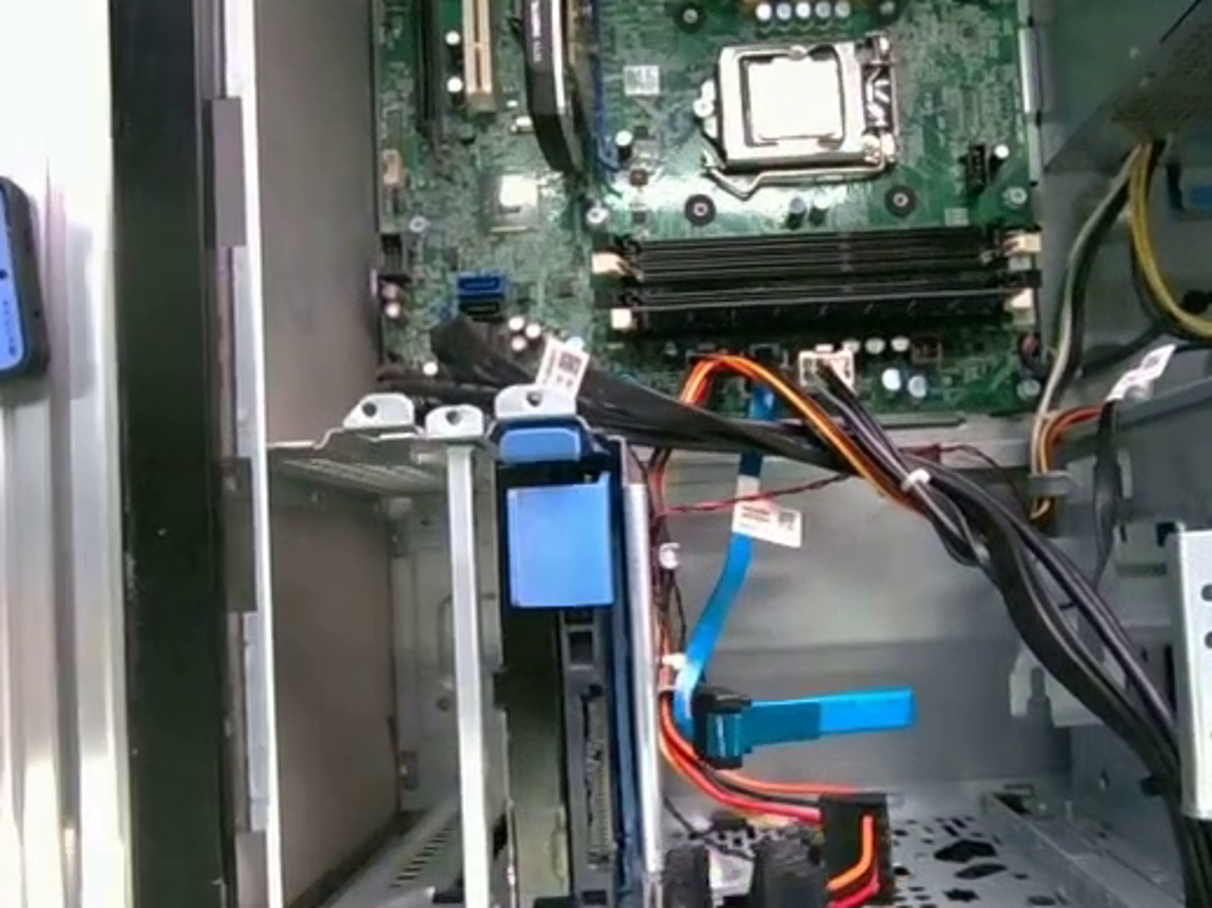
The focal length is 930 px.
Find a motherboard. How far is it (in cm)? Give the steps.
Position in the image: (656, 160)
Edge pixels: (380, 186), (1030, 186)
Apparent size = 1030 − 380 = 650 px
Actual size ≈ 24.3 cm
Depth = focal length × actual size / apparent size = 930 × 24.3 / 650 = 34.8 cm
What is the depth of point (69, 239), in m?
0.36
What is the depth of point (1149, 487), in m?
0.27
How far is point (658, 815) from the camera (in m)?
0.21
